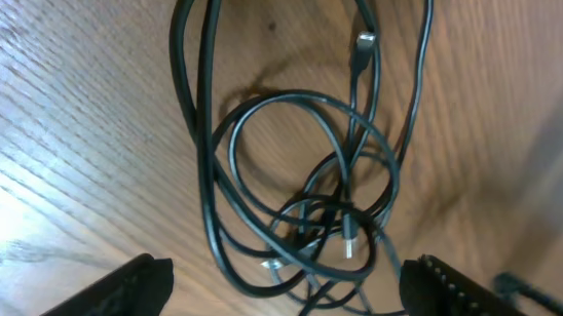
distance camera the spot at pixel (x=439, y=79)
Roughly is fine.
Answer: 9 inches
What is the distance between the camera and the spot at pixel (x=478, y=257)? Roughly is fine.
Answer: 15 inches
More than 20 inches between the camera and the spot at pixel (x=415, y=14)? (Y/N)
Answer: N
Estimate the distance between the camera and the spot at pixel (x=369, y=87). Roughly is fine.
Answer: 8 inches
